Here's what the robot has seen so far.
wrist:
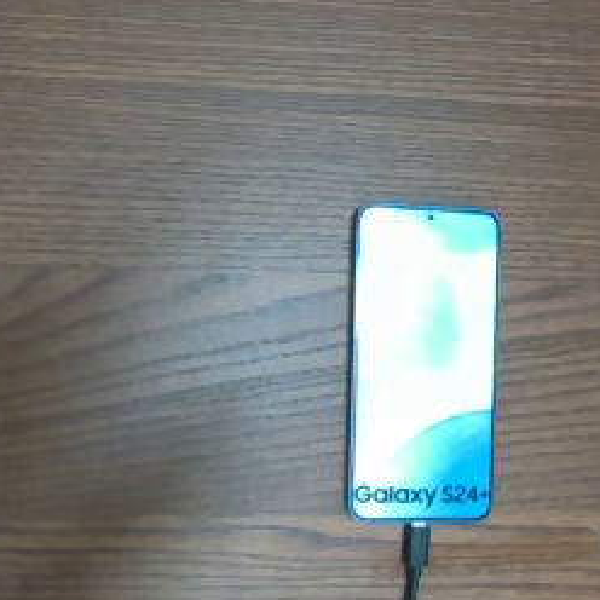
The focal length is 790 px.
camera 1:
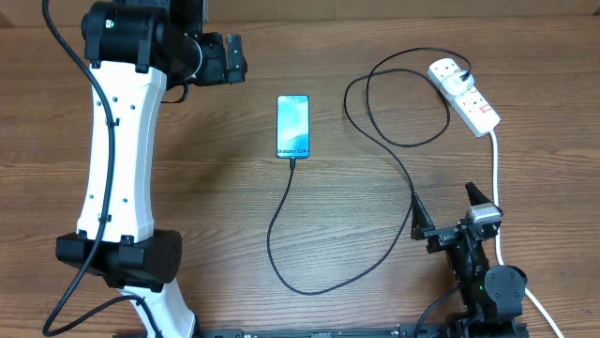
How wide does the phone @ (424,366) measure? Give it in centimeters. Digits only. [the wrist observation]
7.4
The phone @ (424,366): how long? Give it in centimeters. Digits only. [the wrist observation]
15.5
